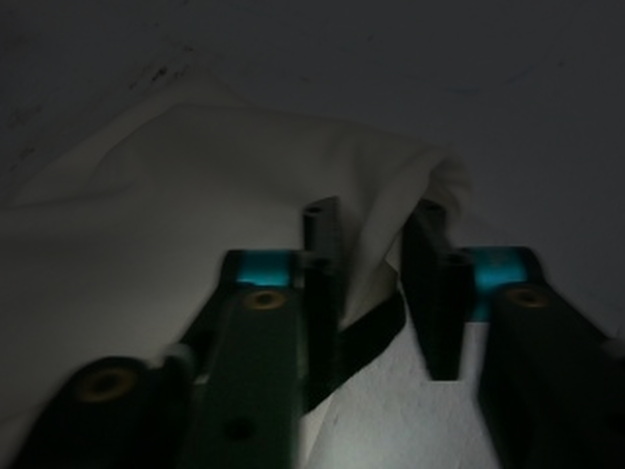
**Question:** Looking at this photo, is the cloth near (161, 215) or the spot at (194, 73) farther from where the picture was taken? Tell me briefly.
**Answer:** The spot at (194, 73), by depth.

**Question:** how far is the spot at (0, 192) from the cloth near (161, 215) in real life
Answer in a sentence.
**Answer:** It's about 10.8 centimeters.

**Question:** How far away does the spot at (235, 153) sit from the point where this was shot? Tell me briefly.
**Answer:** Somewhere near 15.8 centimeters.

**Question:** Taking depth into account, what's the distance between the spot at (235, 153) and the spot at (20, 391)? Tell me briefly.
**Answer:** About 10.4 centimeters, straight-line.

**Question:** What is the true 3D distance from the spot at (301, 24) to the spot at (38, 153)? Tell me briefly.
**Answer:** Looks like 15.2 centimeters.

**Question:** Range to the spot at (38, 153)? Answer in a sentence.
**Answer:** It's 22.3 centimeters away.

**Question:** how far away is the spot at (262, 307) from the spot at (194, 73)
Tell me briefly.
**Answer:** Close to 18.1 centimeters.

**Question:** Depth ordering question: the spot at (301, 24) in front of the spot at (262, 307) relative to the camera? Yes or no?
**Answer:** No

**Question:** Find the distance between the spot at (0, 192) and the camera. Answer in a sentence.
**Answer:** That's 21.6 centimeters.

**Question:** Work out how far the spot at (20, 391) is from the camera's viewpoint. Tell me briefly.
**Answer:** Maybe 13.7 centimeters.

